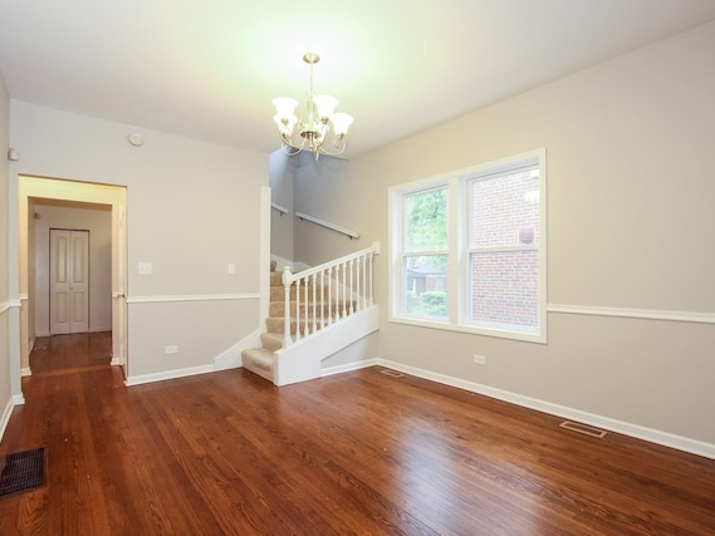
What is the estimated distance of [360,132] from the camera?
4.14 meters

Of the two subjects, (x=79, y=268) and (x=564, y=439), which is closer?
(x=564, y=439)

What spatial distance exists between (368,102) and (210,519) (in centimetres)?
317

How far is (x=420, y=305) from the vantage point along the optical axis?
4304 mm

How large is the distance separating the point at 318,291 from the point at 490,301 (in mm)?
2438

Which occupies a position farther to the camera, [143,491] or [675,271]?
[675,271]

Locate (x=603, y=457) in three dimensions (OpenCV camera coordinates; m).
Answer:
(1.49, 1.15, 2.29)

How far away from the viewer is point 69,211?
7.39m

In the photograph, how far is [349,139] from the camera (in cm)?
442

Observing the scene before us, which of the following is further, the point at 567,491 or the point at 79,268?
the point at 79,268

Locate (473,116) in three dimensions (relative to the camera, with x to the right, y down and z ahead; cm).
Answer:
(109, -142, 359)

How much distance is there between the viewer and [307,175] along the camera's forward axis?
238 inches

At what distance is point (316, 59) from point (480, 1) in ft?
3.70

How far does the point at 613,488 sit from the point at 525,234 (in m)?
1.98

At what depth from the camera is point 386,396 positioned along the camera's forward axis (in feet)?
11.5

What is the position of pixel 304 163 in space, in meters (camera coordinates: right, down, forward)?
(-0.83, -1.65, 6.13)

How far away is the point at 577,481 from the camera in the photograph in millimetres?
2038

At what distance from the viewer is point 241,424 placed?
2.87 meters

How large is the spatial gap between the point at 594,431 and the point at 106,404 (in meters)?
3.85

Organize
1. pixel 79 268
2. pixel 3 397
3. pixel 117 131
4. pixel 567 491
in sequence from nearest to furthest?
pixel 567 491, pixel 3 397, pixel 117 131, pixel 79 268

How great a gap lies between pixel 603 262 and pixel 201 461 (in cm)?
299

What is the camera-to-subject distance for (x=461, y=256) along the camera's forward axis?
3772 millimetres

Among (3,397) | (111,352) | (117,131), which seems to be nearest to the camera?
(3,397)
